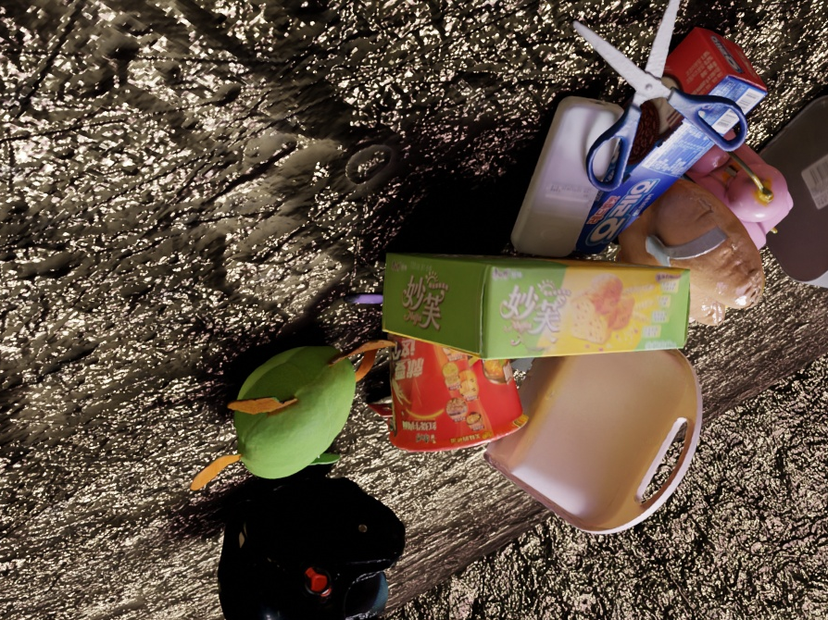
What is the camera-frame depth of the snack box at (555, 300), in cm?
70.2
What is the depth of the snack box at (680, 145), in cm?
69.4
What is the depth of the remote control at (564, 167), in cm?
66.8
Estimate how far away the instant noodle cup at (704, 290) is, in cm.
91.8
